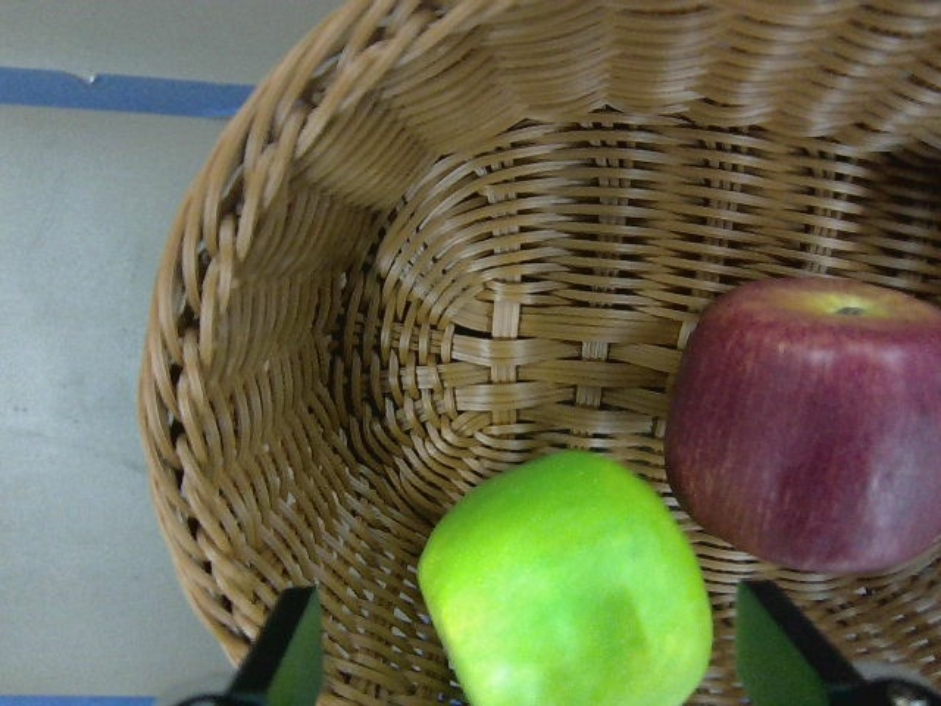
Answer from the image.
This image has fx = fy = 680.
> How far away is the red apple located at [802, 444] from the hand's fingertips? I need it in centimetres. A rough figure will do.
8
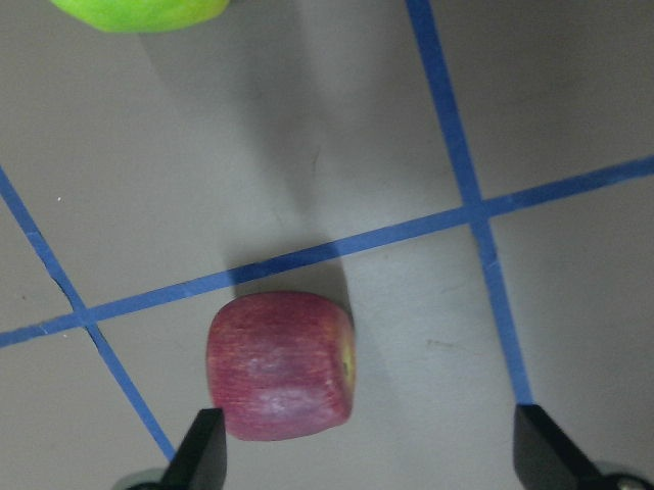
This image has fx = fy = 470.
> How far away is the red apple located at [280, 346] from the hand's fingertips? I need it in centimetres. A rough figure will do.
6
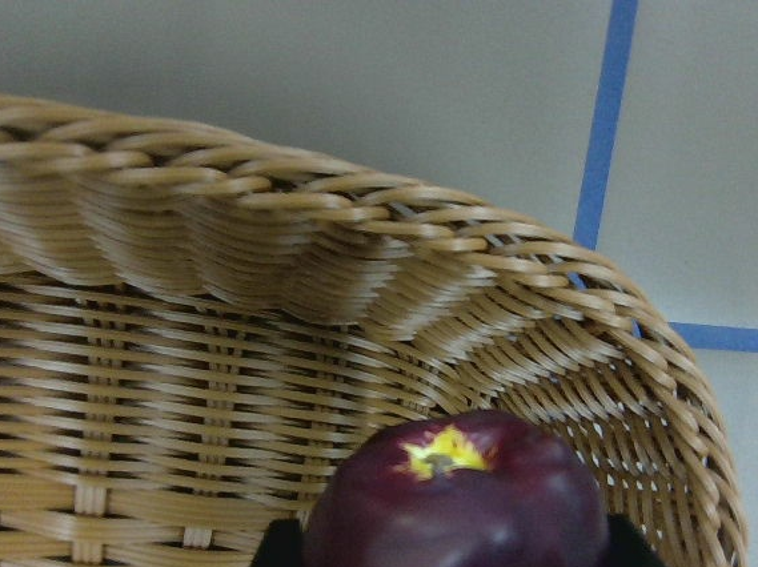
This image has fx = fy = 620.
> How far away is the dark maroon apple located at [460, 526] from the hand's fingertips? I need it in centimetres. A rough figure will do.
4
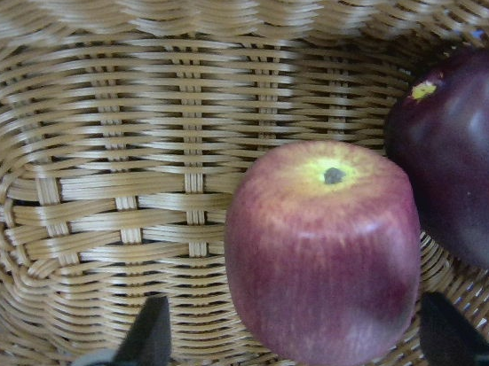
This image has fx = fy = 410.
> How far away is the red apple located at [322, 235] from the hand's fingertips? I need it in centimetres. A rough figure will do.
5
